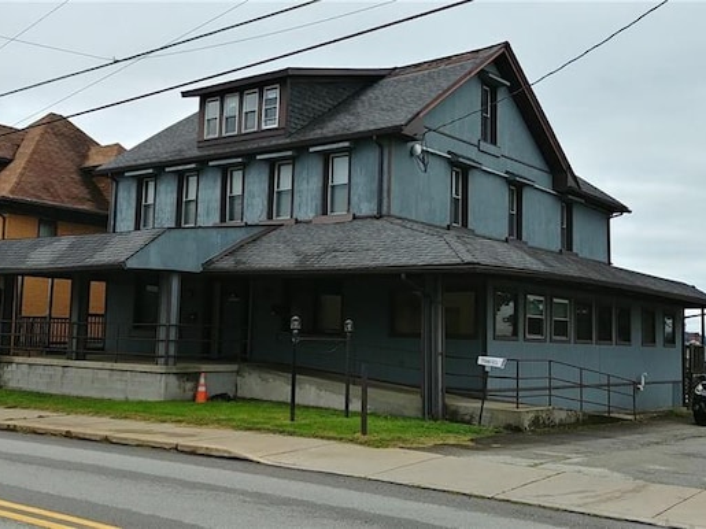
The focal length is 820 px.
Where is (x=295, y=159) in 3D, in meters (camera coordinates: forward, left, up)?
(23.24, 1.63, 2.97)

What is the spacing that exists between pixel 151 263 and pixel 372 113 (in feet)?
24.8

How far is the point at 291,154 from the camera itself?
23.1m

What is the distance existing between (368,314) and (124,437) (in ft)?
26.4

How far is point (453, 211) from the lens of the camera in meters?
23.6

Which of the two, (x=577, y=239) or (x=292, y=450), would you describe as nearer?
(x=292, y=450)

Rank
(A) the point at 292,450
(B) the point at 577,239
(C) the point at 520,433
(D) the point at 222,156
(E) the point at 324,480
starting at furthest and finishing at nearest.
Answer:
(B) the point at 577,239, (D) the point at 222,156, (C) the point at 520,433, (A) the point at 292,450, (E) the point at 324,480

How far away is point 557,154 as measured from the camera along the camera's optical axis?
27.8m

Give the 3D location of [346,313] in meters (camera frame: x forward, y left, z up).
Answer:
(21.25, 0.18, -1.26)

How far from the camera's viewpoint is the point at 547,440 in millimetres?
15549

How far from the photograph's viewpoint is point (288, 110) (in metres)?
23.8

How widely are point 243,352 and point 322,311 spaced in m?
2.93

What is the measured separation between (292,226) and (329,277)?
1976 millimetres

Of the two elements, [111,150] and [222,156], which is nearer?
[222,156]

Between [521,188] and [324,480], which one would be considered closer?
[324,480]

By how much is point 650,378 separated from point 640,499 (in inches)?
727

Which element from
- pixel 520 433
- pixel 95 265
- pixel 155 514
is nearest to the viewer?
pixel 155 514

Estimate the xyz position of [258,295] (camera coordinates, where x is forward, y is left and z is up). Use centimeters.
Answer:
(2304, 266, -87)

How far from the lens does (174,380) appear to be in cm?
2030

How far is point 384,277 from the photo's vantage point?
20.3 meters

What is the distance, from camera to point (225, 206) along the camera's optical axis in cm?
2485

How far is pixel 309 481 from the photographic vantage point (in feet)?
35.1

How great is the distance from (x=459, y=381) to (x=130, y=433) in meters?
7.96
